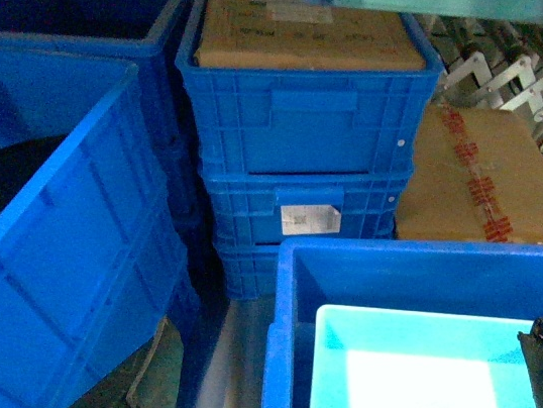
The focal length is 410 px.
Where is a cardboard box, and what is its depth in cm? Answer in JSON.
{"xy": [245, 33], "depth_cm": 53.4}
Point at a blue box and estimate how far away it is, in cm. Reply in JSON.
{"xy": [265, 121], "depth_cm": 51.9}
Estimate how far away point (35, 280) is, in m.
0.330
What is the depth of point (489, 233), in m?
0.740
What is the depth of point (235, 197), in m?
0.598
